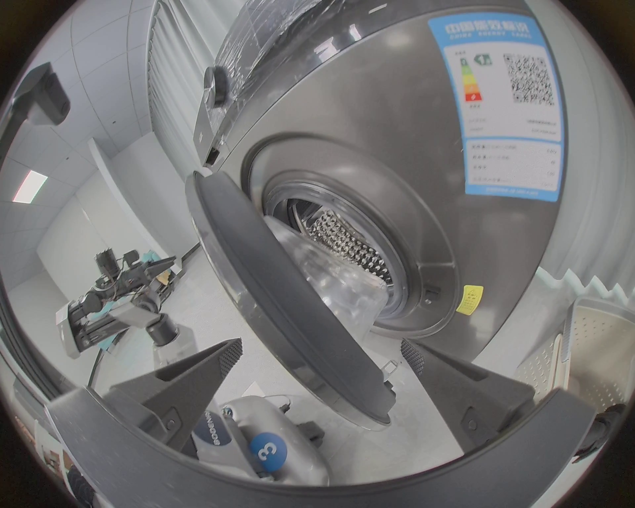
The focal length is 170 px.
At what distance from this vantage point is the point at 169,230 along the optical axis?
2.769m

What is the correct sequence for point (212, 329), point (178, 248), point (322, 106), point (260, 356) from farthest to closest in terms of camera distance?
point (178, 248) → point (212, 329) → point (260, 356) → point (322, 106)

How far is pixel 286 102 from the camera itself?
11.9 centimetres

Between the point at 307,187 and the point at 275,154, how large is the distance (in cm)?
5.6

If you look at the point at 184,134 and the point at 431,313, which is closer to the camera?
the point at 431,313

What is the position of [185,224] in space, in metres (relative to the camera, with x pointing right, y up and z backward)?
(-2.728, 0.604, -2.974)

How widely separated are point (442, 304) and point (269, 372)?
2.516 ft

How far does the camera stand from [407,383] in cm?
43.0

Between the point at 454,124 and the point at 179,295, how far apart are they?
2678mm

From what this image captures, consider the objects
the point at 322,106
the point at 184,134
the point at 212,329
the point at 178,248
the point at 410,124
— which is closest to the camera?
the point at 410,124

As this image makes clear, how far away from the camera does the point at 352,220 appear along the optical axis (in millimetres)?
186

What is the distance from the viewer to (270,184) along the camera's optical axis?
253mm

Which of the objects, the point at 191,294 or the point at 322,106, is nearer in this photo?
the point at 322,106

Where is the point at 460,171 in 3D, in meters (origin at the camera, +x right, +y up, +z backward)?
(0.087, 0.050, -0.080)

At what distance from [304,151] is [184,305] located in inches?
84.75

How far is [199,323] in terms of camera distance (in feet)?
3.871

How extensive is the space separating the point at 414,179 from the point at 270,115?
0.484 ft

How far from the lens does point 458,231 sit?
0.347 ft

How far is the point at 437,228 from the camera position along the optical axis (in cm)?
11.9

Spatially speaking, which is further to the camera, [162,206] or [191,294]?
[162,206]

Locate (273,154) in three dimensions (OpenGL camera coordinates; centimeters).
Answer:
(-5.5, 12.2, -19.1)

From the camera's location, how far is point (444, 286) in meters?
0.152
